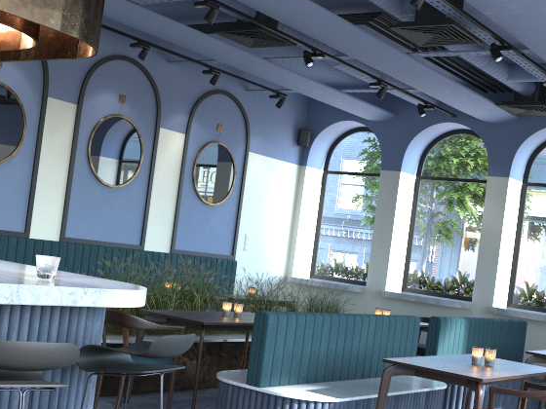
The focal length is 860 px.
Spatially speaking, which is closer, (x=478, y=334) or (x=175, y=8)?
(x=478, y=334)

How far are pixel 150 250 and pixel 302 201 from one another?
3.13 m

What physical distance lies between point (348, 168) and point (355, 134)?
1.74 feet

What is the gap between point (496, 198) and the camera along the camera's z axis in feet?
36.9

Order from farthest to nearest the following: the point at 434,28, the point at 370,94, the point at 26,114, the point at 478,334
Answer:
the point at 370,94
the point at 26,114
the point at 478,334
the point at 434,28

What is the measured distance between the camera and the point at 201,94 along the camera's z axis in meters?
11.3

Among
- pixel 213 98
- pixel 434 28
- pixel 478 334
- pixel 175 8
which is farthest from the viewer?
pixel 213 98

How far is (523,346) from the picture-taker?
9.41m

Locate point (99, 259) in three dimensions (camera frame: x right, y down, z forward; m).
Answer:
(-2.00, 0.64, 9.99)

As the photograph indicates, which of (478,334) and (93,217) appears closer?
(478,334)

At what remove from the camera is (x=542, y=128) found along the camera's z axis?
1099 centimetres

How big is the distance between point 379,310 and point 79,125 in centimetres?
390

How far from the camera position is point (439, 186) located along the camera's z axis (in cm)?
1230

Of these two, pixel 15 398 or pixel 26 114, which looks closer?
pixel 15 398

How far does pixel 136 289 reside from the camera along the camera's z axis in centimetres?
397

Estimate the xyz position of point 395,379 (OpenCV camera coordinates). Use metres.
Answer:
(0.99, 1.41, 6.91)

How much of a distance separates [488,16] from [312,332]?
2916 mm

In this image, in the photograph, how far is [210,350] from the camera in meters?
7.95

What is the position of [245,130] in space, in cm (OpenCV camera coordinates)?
(-38, -103, 1205)

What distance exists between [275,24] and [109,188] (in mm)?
2854

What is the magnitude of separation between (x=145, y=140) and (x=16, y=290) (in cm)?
726

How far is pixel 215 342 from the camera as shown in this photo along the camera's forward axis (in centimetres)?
801

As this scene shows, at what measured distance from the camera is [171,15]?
10.1 m
